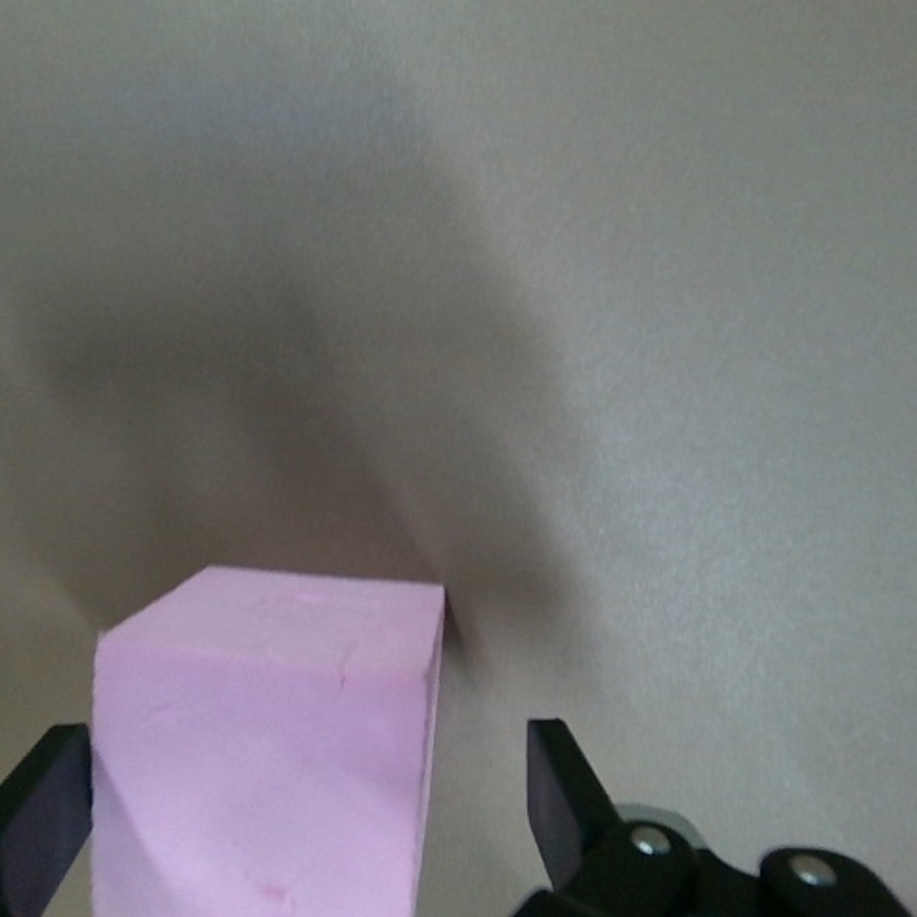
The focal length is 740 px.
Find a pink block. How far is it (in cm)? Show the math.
Position in the image: (264, 702)
Opposite edges: (93, 741), (430, 745)
Size in the image = √((430 - 93)² + (745 - 741)²) = 337 px
Real size ≈ 6.2 cm
Depth = focal length × real size / size in the image = 740 × 6.2 / 337 = 13.6 cm
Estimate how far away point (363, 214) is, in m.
0.177
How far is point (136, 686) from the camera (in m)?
0.132
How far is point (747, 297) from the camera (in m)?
0.167
